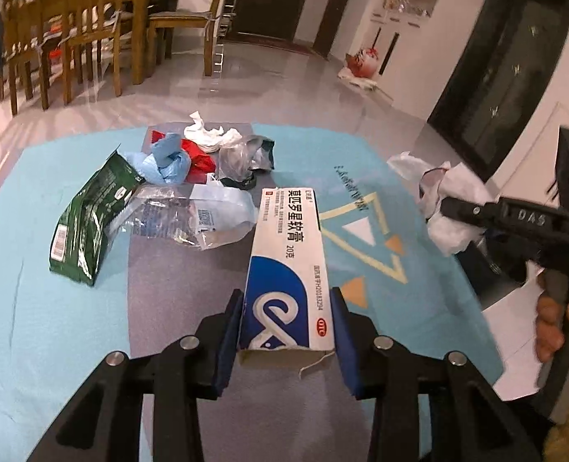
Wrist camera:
Which is farther from the spot the photo was taken from, the surface at <198, 26> or the surface at <117, 46>? The surface at <198, 26>.
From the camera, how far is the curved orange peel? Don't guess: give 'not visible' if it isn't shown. not visible
Distance from camera to the red scrap: does it exceed 40 centimeters? Reply YES or NO. Don't guess: give 'not visible' if it isn't shown. NO.
Give the pixel coordinates of the blue wad. Don't guess: give 'not visible' if it isn't shown. <167, 164>
